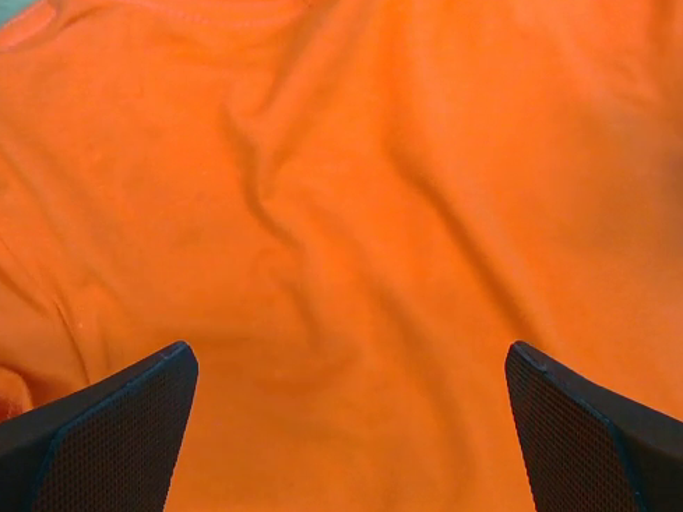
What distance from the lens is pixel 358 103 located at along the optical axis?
27.1 cm

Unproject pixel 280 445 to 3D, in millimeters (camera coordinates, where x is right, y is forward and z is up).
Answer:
(-28, 245, -86)

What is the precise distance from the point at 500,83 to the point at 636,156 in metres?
0.094

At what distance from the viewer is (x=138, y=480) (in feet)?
0.375

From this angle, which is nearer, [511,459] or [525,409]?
[525,409]

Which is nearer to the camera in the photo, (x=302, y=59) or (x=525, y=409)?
(x=525, y=409)

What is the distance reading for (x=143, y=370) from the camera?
123mm

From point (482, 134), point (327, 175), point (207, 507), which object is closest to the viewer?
point (207, 507)

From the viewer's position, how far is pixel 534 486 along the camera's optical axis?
122 mm

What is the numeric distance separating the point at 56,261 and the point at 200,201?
0.064 m

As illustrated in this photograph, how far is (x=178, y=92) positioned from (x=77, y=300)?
10.1 cm

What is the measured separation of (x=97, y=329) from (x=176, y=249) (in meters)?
0.047

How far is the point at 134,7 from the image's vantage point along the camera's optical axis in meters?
0.251

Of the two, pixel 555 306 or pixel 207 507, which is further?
pixel 555 306

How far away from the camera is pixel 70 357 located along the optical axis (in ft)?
0.755

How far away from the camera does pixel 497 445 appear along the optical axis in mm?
272

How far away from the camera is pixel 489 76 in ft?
0.953

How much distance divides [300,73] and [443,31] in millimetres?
80

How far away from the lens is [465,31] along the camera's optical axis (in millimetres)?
289

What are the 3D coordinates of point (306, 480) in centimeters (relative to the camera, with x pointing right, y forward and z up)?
(-1.6, 24.6, -10.3)

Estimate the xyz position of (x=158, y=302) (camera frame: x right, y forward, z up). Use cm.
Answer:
(-7.9, 24.0, -2.0)

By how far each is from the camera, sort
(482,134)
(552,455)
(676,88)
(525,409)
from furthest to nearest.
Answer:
(676,88) → (482,134) → (525,409) → (552,455)

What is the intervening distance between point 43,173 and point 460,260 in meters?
0.191
